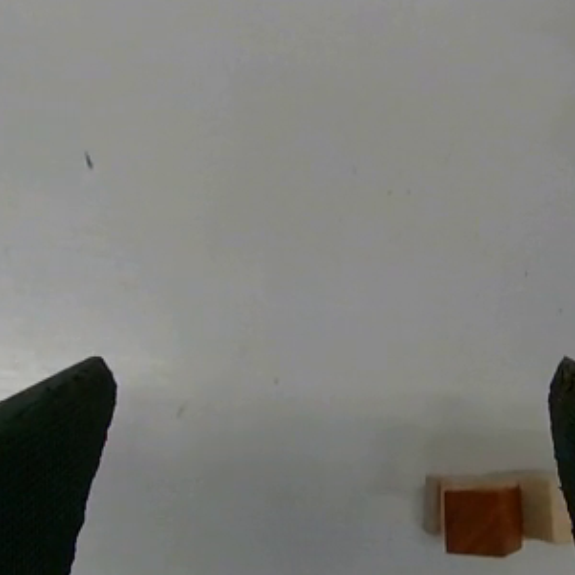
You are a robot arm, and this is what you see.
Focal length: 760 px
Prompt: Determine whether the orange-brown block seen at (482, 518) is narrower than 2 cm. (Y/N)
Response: N

